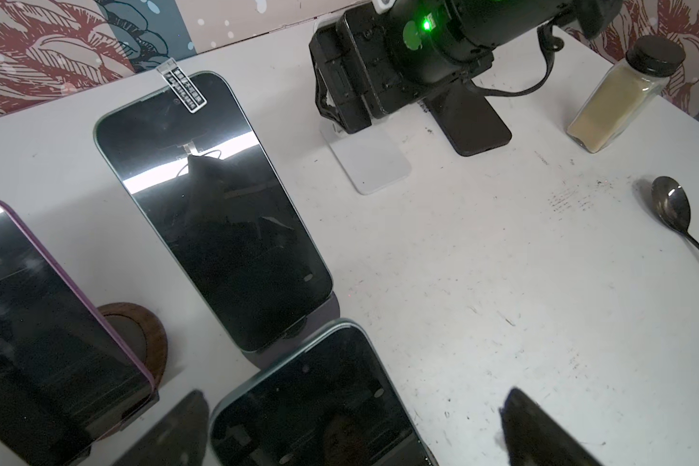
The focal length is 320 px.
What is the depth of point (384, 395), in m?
0.141
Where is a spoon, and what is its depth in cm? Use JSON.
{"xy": [690, 233], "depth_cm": 32.4}
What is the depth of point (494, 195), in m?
0.342
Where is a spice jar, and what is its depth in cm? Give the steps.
Location: (620, 93)
Edges: (606, 73), (644, 108)
Span in the image = √((644 - 606)² + (108 - 73)²) = 52 px
True span ≈ 4.8 cm
Depth = focal length · true span / span in the image = 320 · 4.8 / 52 = 29.5 cm
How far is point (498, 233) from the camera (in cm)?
31.9
